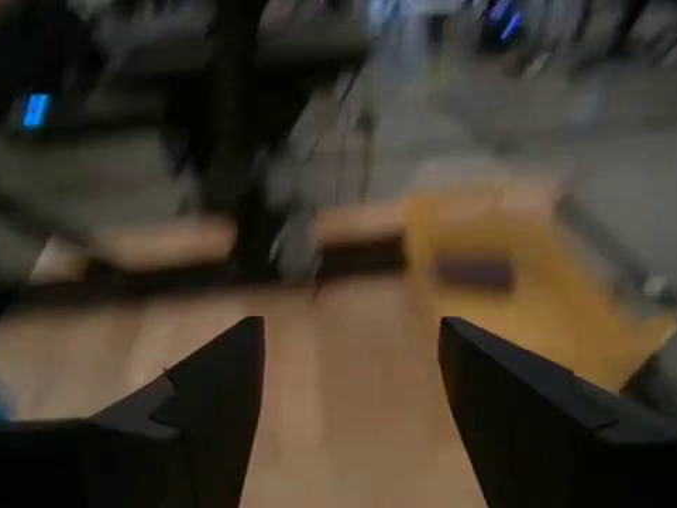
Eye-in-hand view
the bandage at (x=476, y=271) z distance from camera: 0.6 m
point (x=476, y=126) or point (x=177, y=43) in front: point (x=177, y=43)
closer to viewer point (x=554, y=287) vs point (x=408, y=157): point (x=554, y=287)
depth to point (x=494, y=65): 3.9 m
